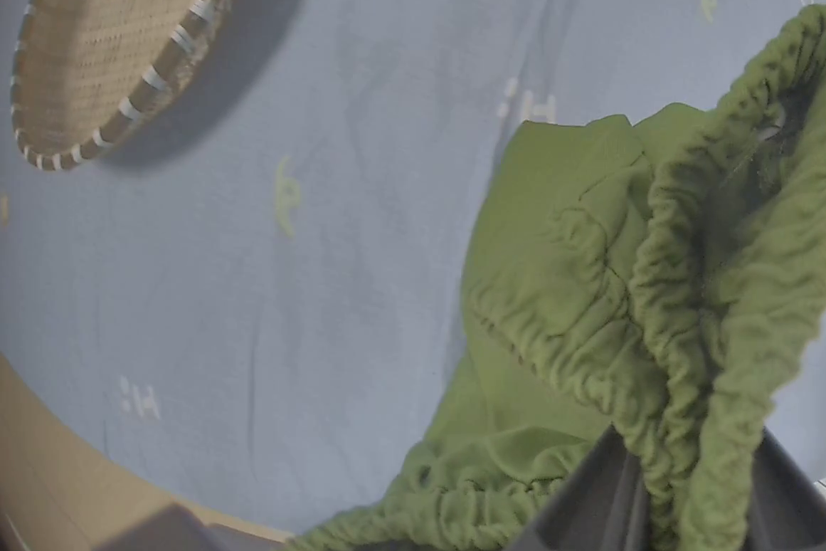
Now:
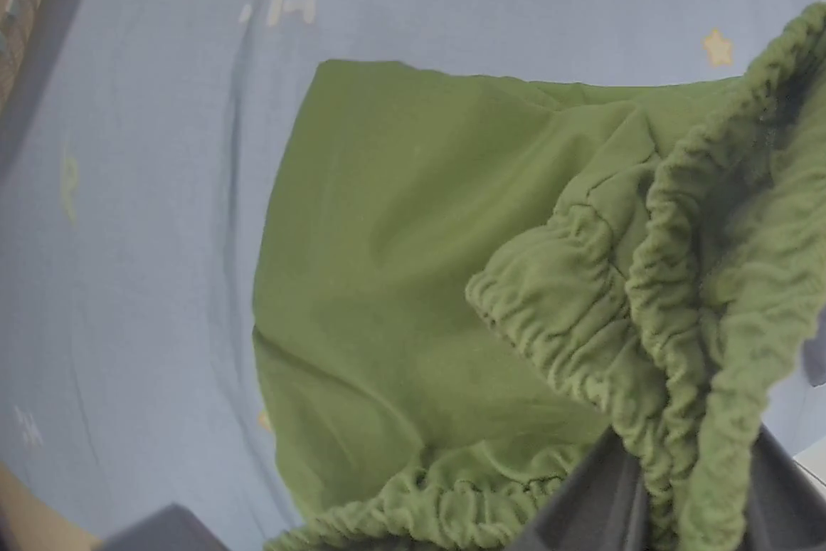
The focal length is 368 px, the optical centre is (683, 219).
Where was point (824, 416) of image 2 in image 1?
out of view
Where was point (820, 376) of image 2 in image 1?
out of view
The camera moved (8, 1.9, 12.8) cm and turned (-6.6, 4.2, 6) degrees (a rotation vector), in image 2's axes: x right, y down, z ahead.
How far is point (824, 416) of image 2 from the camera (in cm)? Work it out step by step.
In image 1: out of view, so can't triangulate
Depth by eye ≈ 46.7 cm
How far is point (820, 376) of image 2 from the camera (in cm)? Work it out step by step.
In image 1: out of view, so can't triangulate
Depth by eye ≈ 42.1 cm
